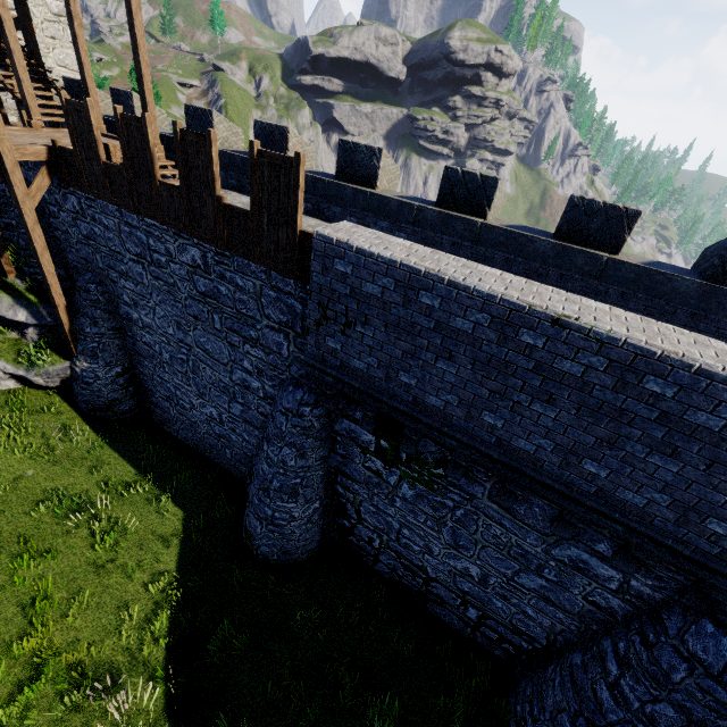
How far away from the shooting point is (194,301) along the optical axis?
30.7 feet

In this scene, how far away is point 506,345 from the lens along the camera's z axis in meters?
5.11

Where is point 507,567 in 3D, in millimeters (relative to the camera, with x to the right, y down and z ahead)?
(3016, 4279, 7629)

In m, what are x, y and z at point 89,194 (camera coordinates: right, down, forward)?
(-7.26, -4.46, 9.62)

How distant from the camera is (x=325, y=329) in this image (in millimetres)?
6777

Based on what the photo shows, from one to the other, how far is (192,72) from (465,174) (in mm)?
91373

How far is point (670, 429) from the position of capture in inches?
176

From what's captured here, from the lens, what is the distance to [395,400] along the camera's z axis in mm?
6598

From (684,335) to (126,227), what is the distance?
11786 millimetres

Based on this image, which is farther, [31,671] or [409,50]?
[409,50]

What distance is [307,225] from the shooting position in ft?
31.8

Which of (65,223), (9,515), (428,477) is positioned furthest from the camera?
(65,223)

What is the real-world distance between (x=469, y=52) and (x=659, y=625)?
93053 millimetres

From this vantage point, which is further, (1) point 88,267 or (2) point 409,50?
(2) point 409,50

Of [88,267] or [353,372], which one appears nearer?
[353,372]

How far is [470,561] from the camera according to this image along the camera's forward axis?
8148 mm

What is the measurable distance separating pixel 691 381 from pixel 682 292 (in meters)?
4.18

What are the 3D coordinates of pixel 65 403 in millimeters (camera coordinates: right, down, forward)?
(-10356, 1401, 12625)

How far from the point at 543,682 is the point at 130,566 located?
32.0ft

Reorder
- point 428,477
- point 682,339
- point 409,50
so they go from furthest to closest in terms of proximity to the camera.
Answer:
point 409,50, point 428,477, point 682,339

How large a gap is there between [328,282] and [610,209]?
5.89 m

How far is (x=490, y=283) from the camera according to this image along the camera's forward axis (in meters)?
5.07

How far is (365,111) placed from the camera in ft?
253
